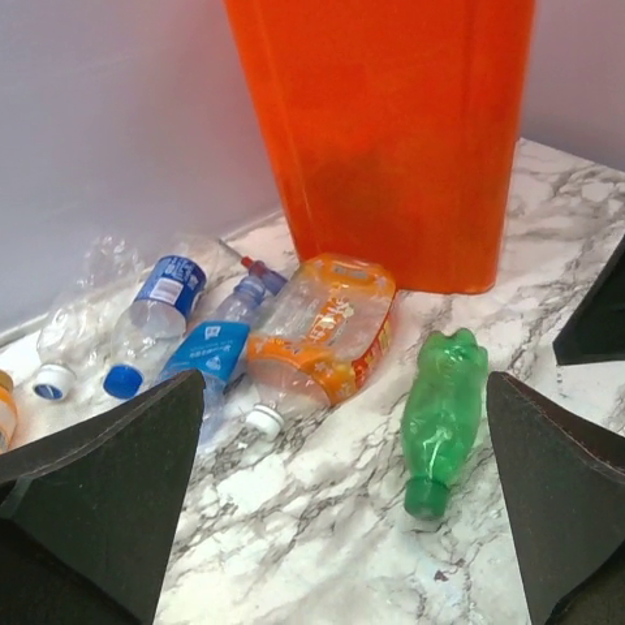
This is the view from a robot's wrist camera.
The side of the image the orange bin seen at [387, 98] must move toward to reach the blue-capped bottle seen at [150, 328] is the left.
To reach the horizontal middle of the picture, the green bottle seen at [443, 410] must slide left.
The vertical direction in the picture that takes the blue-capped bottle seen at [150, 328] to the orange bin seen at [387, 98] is up.
